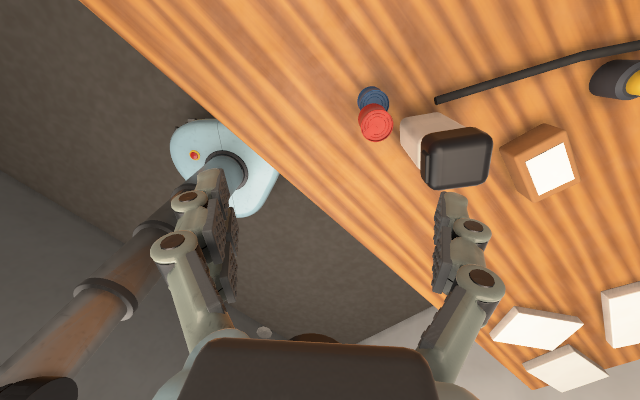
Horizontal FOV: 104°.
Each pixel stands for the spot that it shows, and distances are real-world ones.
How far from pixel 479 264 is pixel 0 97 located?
2.14 metres

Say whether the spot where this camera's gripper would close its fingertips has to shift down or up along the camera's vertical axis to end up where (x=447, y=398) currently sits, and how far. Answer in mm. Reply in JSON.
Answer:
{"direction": "down", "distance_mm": 35}

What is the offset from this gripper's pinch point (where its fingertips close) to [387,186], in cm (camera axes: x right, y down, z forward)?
(15.2, -3.3, 44.0)

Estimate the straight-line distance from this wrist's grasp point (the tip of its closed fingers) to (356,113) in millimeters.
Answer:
408

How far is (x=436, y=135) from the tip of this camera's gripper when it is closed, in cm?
27.5

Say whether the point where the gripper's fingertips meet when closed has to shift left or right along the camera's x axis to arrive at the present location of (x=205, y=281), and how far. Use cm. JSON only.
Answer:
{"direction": "left", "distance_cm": 4.1}

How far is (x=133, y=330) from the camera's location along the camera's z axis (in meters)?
1.48

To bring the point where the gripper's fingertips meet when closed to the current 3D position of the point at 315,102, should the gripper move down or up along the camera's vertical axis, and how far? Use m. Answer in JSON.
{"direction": "up", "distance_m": 0.197}

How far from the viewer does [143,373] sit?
4.586 feet

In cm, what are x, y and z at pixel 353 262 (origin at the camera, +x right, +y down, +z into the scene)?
(23.1, 43.1, 172.1)

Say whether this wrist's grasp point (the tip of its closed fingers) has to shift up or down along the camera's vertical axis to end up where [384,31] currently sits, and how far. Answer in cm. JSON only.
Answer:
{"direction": "up", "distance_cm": 29.6}

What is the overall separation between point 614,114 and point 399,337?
1.91 metres

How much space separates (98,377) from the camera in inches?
49.84

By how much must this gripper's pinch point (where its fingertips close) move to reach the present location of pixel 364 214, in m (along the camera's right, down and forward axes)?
(0.105, 0.035, 0.483)

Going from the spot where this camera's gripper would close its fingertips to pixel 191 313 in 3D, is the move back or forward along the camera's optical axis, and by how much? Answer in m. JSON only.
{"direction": "back", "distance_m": 0.078}

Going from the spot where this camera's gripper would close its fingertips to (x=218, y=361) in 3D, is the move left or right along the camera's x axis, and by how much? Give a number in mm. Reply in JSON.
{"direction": "left", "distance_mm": 20}

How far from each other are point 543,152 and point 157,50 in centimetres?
74.8

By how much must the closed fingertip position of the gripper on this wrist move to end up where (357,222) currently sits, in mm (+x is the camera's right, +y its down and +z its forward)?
(90, 56, 496)

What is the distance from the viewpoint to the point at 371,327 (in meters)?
2.08

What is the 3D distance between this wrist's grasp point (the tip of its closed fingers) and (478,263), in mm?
77
